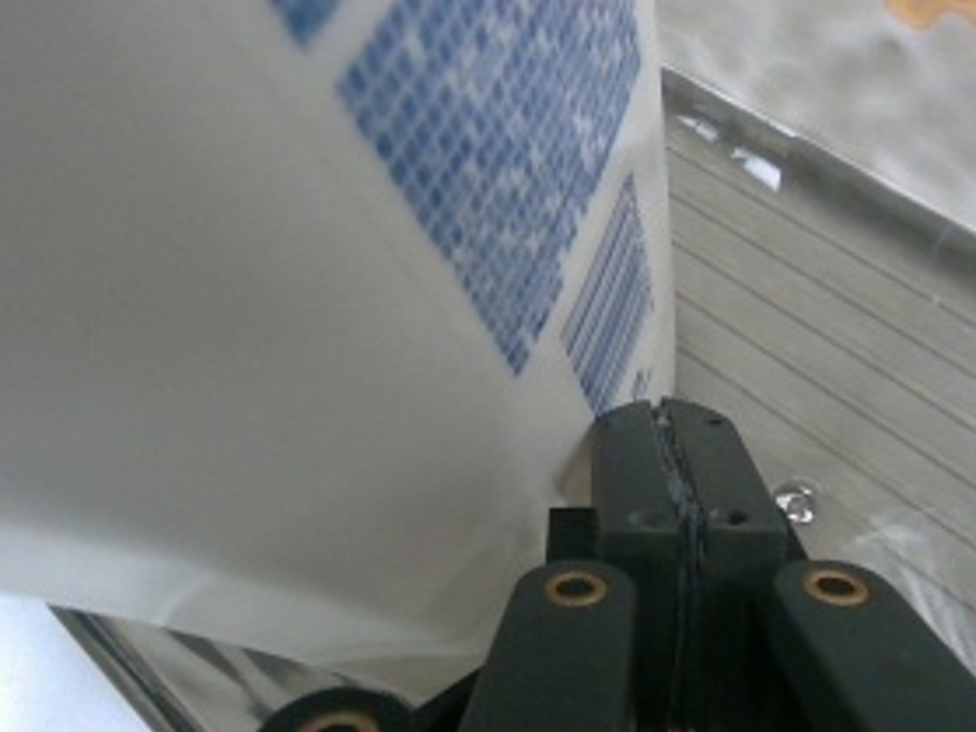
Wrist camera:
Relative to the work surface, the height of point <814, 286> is zero inches.
